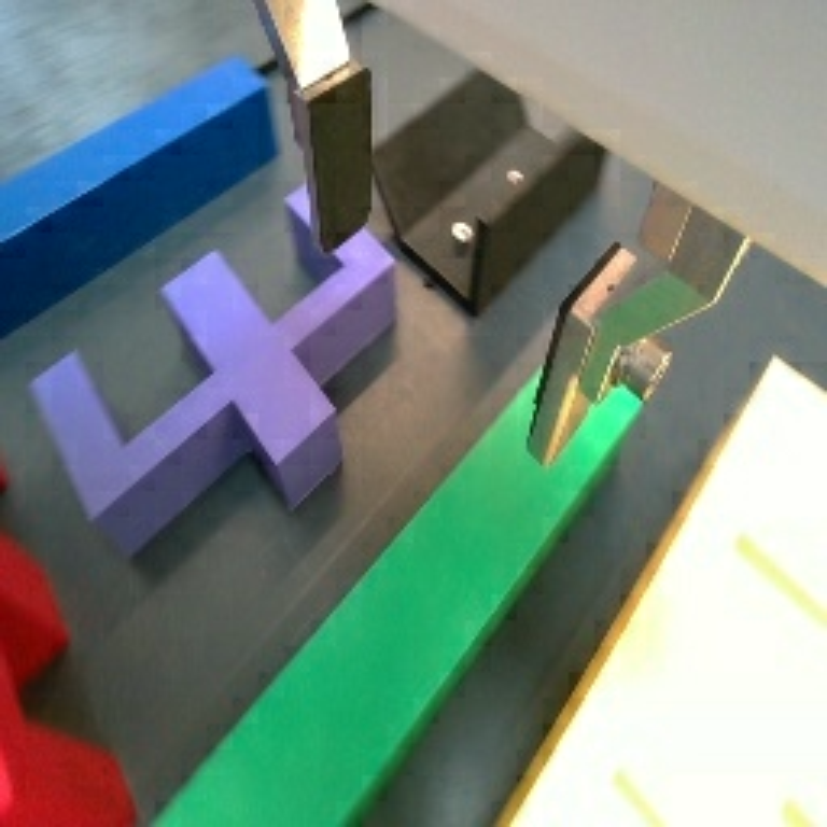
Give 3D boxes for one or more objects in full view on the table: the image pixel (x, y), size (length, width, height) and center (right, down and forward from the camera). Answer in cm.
- purple puzzle block: [263, 395], [15.4, 9.9, 3.1], [-7.6, -1.2, 23.6] cm

